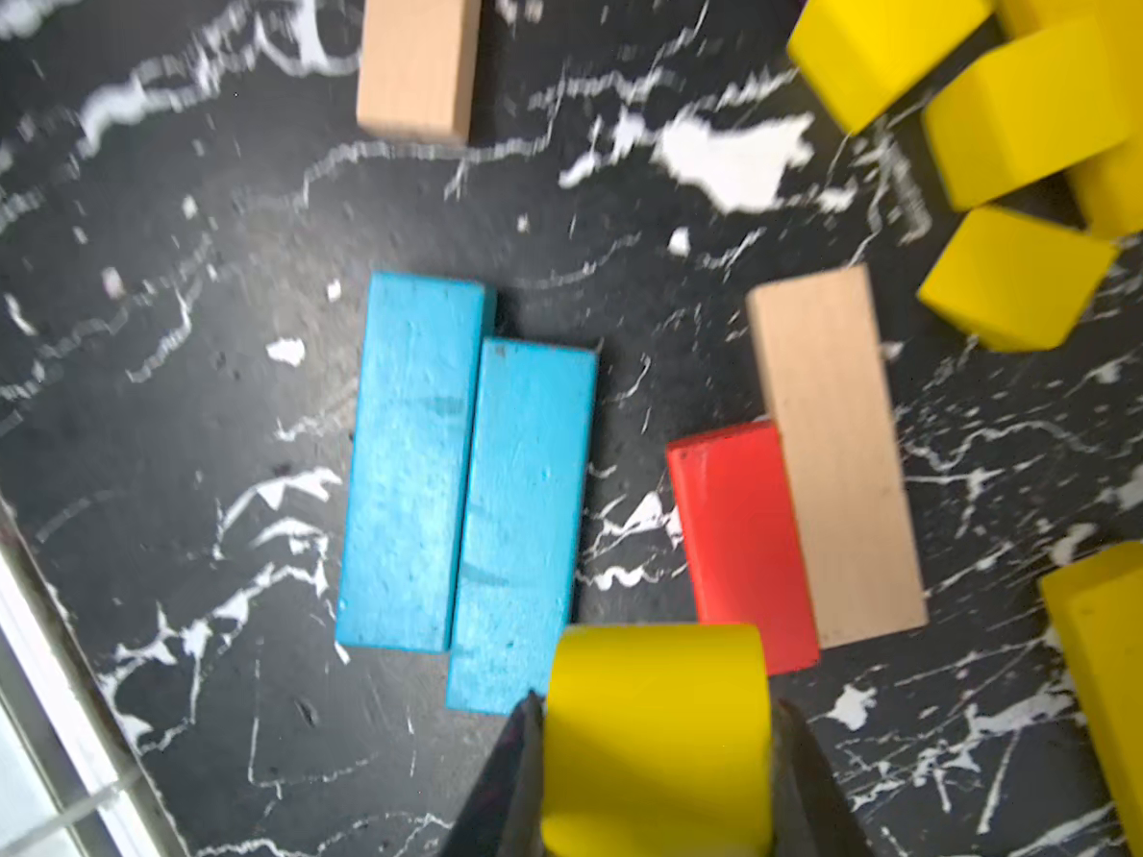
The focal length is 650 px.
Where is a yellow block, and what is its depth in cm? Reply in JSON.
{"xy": [1113, 597], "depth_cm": 16.9}
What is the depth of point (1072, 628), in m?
0.171
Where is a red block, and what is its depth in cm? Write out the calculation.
Pixel: (729, 481)
Edges: (688, 564), (798, 541)
Apparent size = √((798 - 688)² + (564 - 541)²) = 112 px
Real size ≈ 2.9 cm
Depth = focal length × real size / apparent size = 650 × 2.9 / 112 = 16.8 cm
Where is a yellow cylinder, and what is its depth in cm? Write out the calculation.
Pixel: (658, 697)
Edges: (543, 745), (771, 745)
Apparent size = 771 - 543 = 228 px
Real size ≈ 2.9 cm
Depth = focal length × real size / apparent size = 650 × 2.9 / 228 = 8.3 cm
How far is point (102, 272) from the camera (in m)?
0.172
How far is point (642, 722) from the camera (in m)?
0.084
